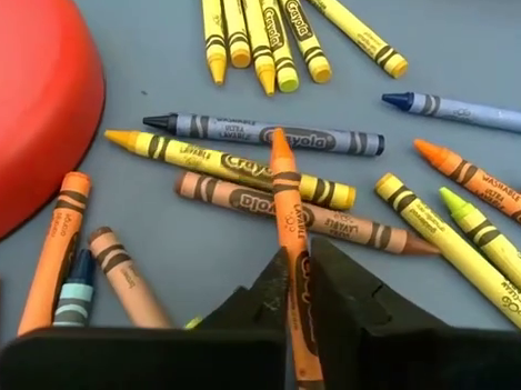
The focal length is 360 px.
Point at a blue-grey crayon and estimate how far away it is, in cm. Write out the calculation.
Location: (187, 125)
Opposite edges: (143, 120), (383, 146)
Size in the image = √((383 − 143)² + (146 − 120)²) = 241 px
True size ≈ 9.2 cm
Depth = focal length × true size ÷ size in the image = 360 × 9.2 ÷ 241 = 13.7 cm
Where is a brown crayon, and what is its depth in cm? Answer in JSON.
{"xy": [148, 316], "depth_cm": 10.1}
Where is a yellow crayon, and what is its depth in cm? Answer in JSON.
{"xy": [486, 278], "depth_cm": 11.7}
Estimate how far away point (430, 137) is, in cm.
15.0
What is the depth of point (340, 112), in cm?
15.2
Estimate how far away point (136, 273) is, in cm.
10.7
